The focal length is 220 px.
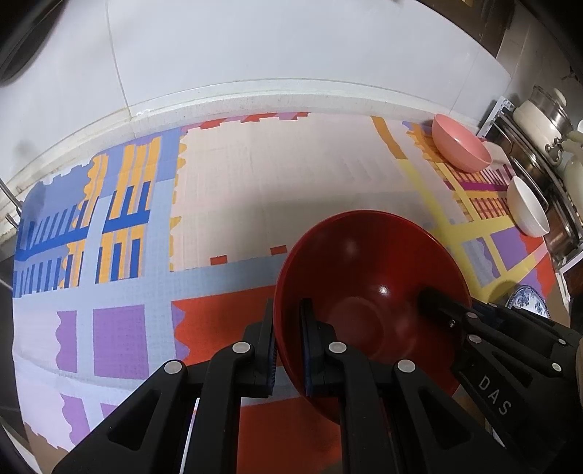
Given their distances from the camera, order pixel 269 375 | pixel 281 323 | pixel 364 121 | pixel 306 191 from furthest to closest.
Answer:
pixel 364 121
pixel 306 191
pixel 281 323
pixel 269 375

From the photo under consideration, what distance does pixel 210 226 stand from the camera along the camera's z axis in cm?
18.9

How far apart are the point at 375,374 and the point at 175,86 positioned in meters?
0.341

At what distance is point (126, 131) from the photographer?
0.218 m

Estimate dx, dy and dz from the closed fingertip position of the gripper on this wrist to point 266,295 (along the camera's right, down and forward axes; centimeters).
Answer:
(-1.7, 0.1, 3.4)

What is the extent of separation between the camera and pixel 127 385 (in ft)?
0.377

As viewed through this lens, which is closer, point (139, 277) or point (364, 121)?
point (139, 277)

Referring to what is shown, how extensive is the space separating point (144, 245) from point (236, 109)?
0.209 metres

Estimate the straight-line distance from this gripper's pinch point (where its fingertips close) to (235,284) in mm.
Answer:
55

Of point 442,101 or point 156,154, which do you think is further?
point 442,101

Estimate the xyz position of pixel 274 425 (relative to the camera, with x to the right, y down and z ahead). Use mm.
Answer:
(-10, 122, 118)

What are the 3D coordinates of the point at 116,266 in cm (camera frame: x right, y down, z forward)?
(-15.9, 1.7, 16.1)

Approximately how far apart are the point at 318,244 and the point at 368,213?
3.7cm

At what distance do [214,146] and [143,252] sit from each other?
14.6cm

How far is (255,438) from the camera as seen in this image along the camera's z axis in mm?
112

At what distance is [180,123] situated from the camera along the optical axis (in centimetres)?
24.3

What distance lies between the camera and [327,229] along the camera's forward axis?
0.123 meters

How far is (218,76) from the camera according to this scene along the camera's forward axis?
216 mm

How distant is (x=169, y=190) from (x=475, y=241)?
1.202 ft

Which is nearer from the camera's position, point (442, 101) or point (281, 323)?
point (281, 323)

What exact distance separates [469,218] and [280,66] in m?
0.327

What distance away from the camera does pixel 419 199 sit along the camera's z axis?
0.234 metres

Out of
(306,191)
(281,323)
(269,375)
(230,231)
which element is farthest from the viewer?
(306,191)

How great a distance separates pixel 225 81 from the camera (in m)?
0.225

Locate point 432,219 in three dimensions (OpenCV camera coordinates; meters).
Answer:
(0.166, -0.033, 0.220)

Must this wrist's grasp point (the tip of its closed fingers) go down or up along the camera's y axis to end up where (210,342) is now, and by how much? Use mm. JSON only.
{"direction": "down", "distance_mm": 33}

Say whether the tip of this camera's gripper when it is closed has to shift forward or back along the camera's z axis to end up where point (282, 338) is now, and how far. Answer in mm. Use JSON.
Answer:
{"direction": "back", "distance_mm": 45}
